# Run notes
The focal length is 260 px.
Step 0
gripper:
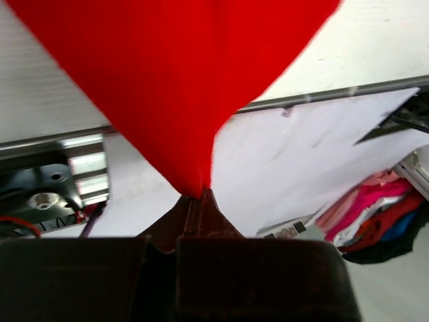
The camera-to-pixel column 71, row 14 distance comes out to 11.1 cm.
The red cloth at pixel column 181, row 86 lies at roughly 16.2 cm from the camera.
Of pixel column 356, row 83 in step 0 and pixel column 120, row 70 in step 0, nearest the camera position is pixel column 120, row 70 in step 0.
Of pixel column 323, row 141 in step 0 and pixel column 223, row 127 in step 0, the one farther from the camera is pixel column 323, row 141 in step 0.
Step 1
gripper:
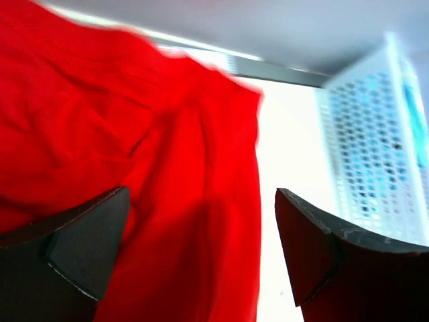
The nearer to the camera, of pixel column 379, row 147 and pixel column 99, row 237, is pixel column 99, row 237.
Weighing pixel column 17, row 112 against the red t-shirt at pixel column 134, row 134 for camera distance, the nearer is pixel column 17, row 112.
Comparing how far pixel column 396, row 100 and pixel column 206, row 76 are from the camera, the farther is pixel column 396, row 100.
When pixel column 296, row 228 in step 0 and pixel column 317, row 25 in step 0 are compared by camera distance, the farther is pixel column 296, row 228 in step 0.
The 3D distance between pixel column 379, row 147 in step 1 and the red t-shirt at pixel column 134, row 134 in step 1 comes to 32.6 cm.
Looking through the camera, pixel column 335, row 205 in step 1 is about 38.5 cm away.
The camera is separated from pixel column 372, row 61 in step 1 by 33.8 cm.
